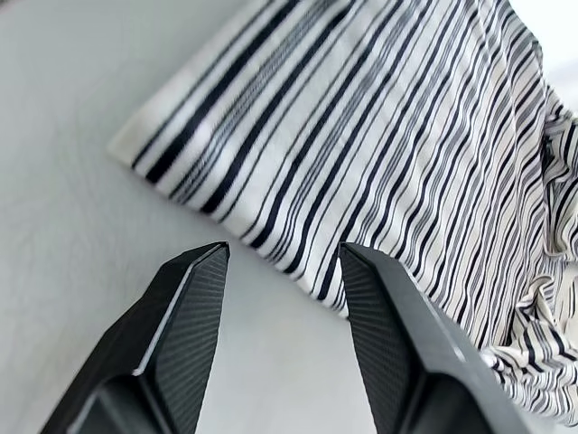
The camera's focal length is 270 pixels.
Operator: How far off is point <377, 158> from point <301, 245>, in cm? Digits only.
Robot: 6.5
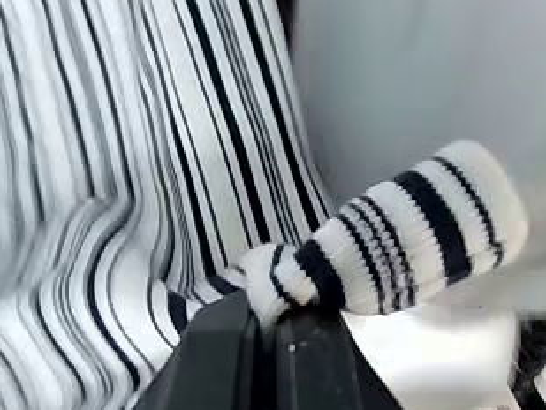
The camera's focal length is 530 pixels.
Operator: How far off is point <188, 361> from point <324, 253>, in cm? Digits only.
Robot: 2.6
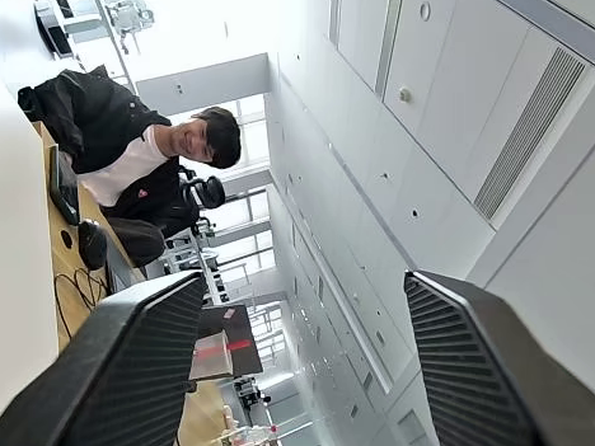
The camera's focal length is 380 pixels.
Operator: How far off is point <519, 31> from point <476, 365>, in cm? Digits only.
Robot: 202.0
